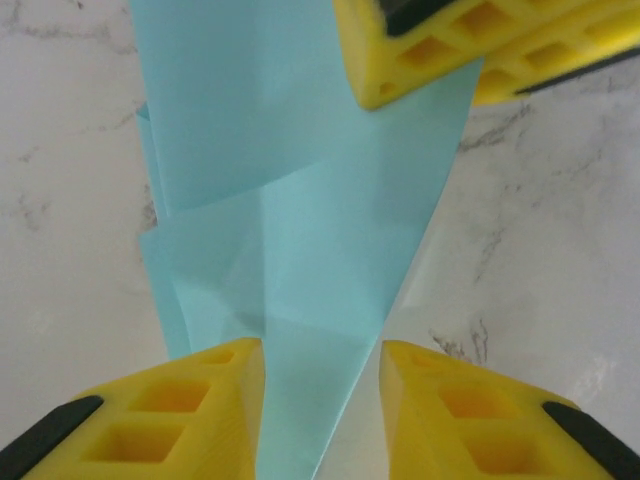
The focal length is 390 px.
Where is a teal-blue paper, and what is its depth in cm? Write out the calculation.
Pixel: (296, 195)
Edges: (142, 239), (420, 239)
Size in pixels = 420 - 142 = 278 px
Real size ≈ 8.2 cm
Depth = focal length * real size / size in pixels = 390 * 8.2 / 278 = 11.5 cm
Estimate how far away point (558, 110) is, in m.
0.12
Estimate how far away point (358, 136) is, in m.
0.12
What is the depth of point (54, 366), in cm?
10.7
